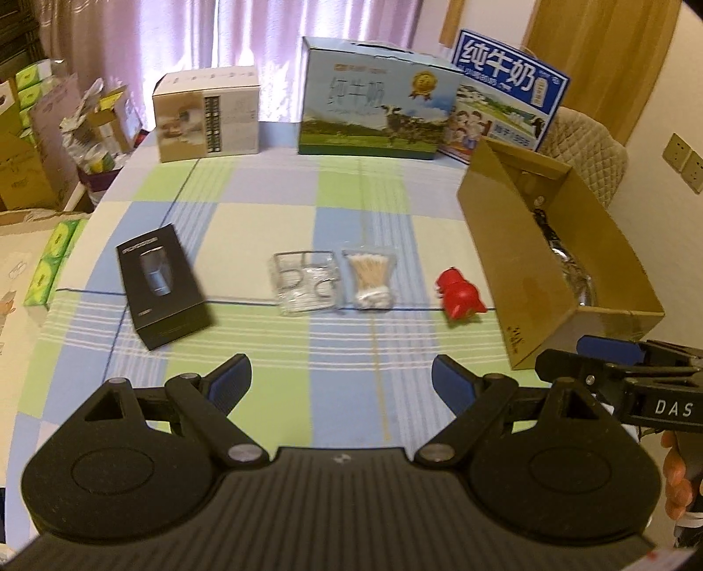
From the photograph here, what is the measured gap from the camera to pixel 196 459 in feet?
0.178

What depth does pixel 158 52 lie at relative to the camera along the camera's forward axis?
1.030m

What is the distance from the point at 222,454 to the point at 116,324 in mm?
337

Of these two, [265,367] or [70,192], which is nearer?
[265,367]

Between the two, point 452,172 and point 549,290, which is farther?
point 452,172

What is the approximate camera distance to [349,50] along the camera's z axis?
42.3cm

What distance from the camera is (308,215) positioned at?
18.08 inches

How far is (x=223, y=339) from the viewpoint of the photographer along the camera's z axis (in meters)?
0.323

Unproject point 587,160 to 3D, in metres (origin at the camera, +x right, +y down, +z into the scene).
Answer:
(0.663, -0.320, 0.658)

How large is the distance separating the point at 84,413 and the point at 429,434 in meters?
0.299

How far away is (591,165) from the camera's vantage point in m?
0.668

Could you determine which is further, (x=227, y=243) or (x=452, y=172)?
(x=452, y=172)

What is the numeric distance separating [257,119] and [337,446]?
49.0cm

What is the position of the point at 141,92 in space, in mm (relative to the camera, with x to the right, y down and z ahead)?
(-952, -887, 1151)

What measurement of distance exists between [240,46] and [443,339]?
141.9 centimetres

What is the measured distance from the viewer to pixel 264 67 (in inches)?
47.33

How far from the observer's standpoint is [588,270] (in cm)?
43.9

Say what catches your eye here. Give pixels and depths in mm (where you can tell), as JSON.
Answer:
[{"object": "checked tablecloth", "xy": [352, 211], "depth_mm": 479}, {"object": "clear blister pack", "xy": [306, 282]}, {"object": "open cardboard box", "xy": [497, 246], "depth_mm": 405}, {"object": "black box", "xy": [161, 286], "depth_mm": 298}, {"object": "white carton", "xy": [207, 115], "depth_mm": 453}, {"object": "red toy", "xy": [459, 298], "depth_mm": 361}]
